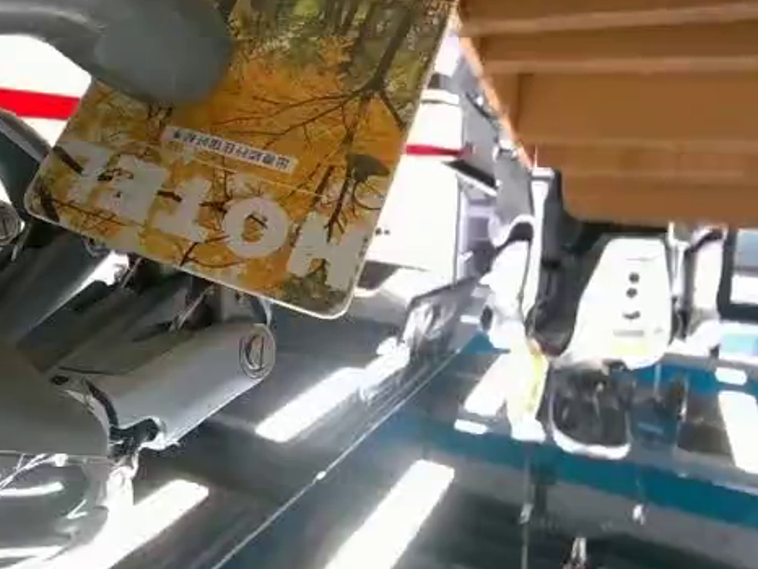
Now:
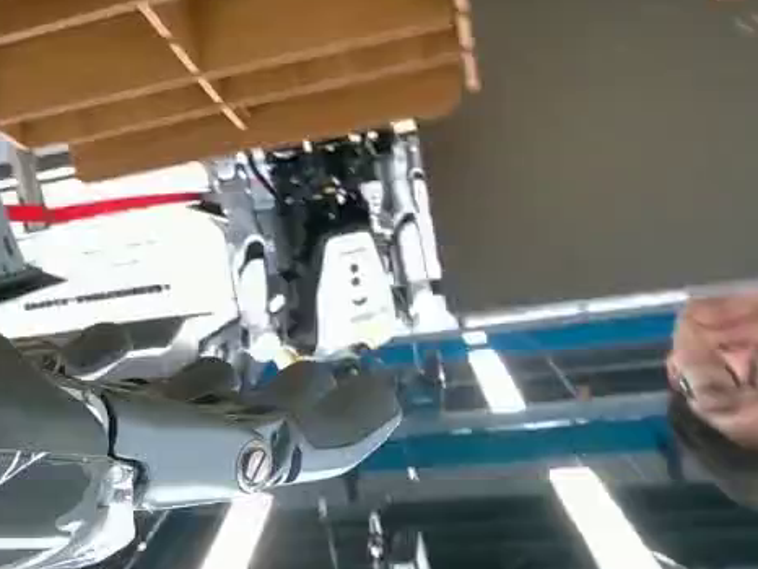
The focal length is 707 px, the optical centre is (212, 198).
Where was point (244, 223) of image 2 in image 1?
[517, 200]
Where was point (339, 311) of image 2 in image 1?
[603, 319]
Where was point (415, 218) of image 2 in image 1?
[720, 238]
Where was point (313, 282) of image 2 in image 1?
[580, 279]
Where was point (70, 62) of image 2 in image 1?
[655, 89]
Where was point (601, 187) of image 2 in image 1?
out of view
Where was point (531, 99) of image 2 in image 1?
out of view
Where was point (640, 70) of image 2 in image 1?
out of view
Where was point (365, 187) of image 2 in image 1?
hidden
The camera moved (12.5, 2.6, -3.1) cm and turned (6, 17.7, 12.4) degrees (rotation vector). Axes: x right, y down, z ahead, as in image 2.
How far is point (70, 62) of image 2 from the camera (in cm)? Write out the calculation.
In image 1: (655, 89)
Lens distortion: small
Without the rotation = (655, 89) rotated by (-6, -17.7, -12.4) degrees = (370, 114)
Shift in x = 370 - 70 = 300 px
Pixels from centre = 370 - 212 = 158 px
Depth = (focal length * move right - pixels from centre * move ahead) / shift = (707 * 12.5 - 158 * (-3.1)) / 300 = (8837.5 - (-489.8)) / 300 = 9327.3 / 300 = 31.1 cm
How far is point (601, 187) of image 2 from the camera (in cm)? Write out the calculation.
In image 1: out of view, so can't triangulate
Depth by eye ≈ 30.3 cm
